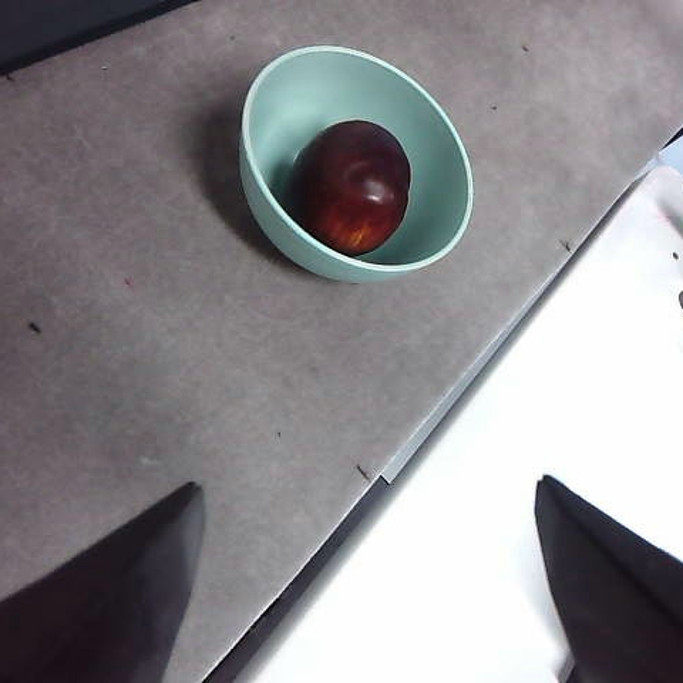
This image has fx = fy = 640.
<question>Give me the range from the camera to the bowl @ <273, 115>.</question>
<answer>0.331 meters</answer>
<question>Would you say the plum @ <350, 187> is less than 0.29 meters from the gripper's fingertips? (Y/N)</question>
<answer>Y</answer>
<question>The bowl @ <273, 115> on the left side of the tool? (Y/N)</question>
<answer>Y</answer>
